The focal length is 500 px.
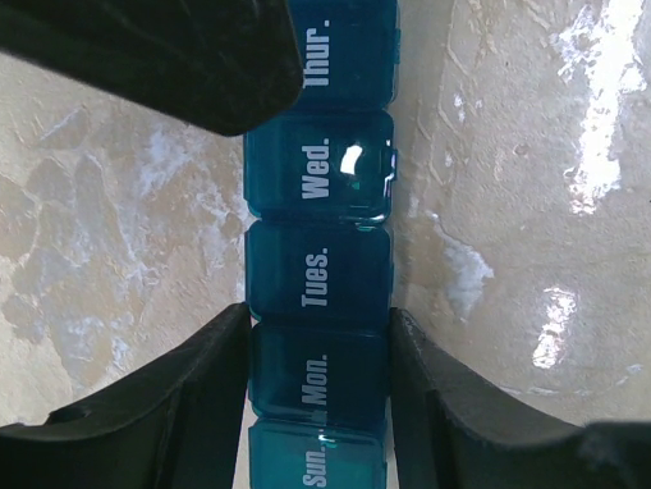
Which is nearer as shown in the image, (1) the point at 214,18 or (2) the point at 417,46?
(1) the point at 214,18

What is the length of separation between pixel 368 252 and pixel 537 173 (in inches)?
2.11

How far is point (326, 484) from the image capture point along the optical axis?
0.141 metres

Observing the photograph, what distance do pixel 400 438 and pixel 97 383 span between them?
122 mm

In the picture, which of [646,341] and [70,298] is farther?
[70,298]

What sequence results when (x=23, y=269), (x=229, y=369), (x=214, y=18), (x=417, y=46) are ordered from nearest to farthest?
(x=214, y=18), (x=229, y=369), (x=417, y=46), (x=23, y=269)

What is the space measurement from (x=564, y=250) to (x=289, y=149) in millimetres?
82

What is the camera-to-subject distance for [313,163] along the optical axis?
0.125 m

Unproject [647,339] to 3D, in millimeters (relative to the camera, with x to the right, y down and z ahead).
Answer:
(91, 27, 137)

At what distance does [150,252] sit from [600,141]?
142 millimetres

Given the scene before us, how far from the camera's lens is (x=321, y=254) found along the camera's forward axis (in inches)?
5.08

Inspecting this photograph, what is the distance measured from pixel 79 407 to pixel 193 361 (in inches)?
0.99

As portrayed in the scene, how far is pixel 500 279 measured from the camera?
0.143 metres

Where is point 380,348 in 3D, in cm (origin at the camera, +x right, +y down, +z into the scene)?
(1.5, 2.7, 13.1)

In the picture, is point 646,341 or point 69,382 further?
point 69,382

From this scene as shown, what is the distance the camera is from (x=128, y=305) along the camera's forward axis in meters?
0.174

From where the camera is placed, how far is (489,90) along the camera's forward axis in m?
0.135

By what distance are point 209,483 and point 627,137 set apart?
0.435ft

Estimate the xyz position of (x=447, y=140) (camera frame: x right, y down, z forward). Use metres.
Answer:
(0.035, -0.030, 0.140)

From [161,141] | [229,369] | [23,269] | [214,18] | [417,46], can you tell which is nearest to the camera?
[214,18]

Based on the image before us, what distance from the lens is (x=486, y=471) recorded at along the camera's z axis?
0.048m

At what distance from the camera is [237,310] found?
138 millimetres

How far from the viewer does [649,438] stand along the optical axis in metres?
0.032
